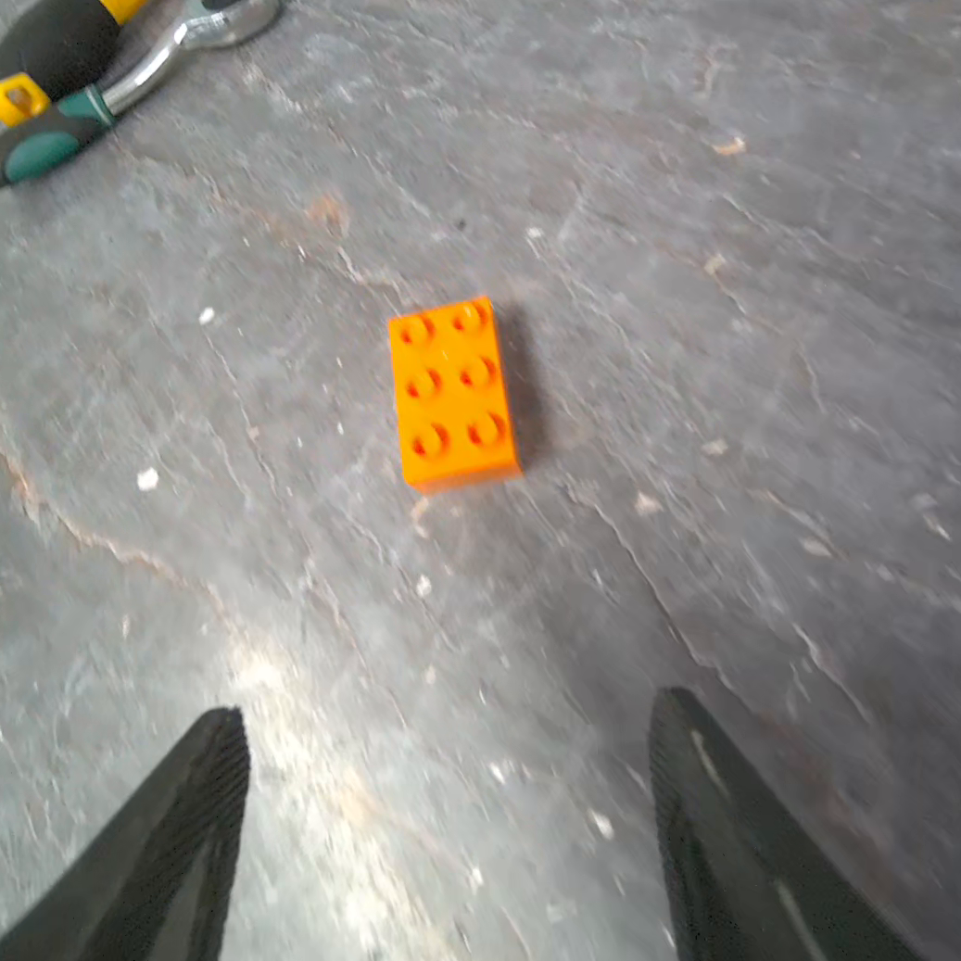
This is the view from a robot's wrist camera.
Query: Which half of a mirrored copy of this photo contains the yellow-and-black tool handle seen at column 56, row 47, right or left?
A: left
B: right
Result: B
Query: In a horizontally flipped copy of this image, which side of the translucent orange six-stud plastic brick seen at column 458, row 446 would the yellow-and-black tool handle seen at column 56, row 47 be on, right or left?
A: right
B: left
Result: A
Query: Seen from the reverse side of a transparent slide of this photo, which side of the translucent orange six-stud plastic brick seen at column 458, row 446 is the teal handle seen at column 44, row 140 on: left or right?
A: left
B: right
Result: B
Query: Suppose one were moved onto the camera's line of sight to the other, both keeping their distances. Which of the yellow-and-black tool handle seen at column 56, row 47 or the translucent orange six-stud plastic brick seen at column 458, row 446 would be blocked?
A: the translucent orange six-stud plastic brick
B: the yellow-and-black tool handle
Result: B
